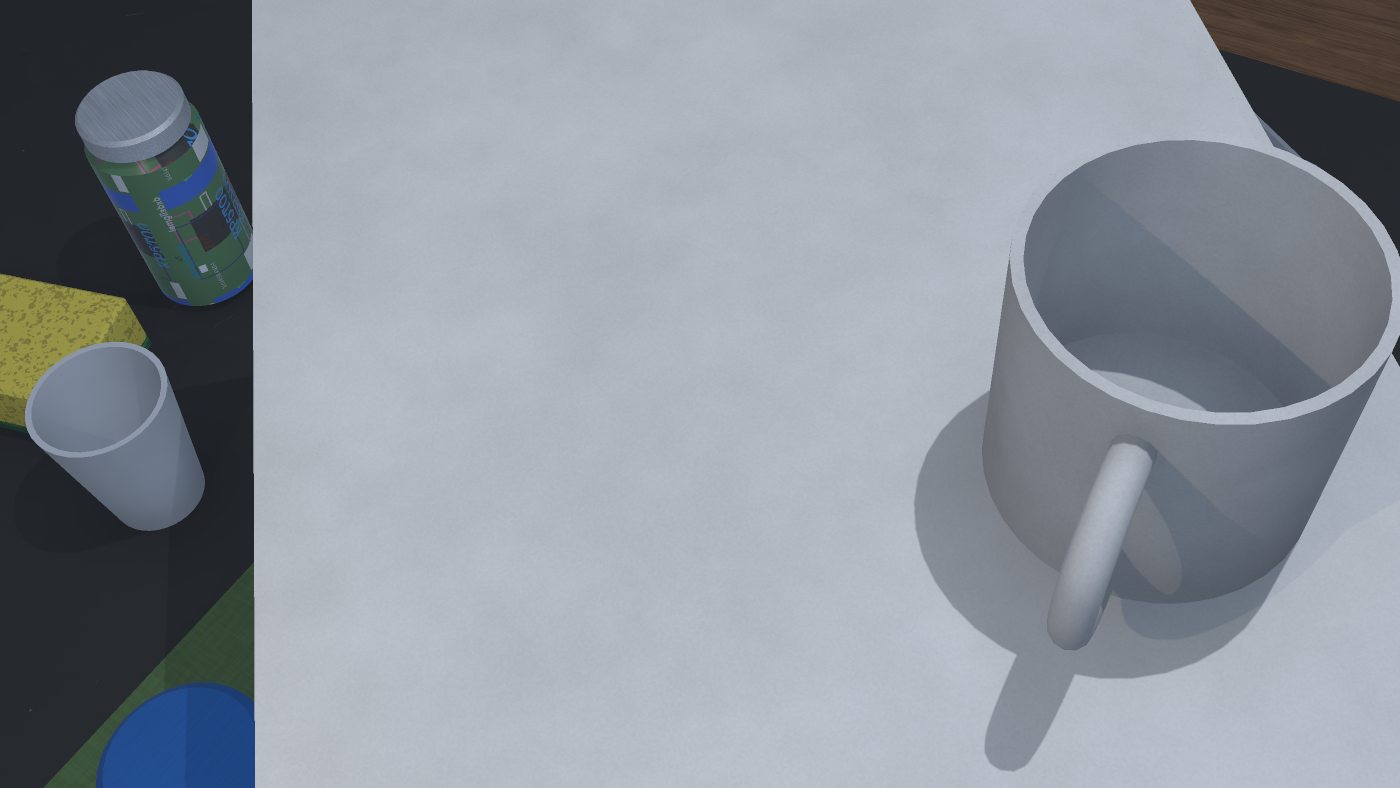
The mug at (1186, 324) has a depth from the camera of 405 millimetres.
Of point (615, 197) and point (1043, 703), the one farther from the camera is point (615, 197).
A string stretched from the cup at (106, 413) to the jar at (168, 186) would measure 120 millimetres.
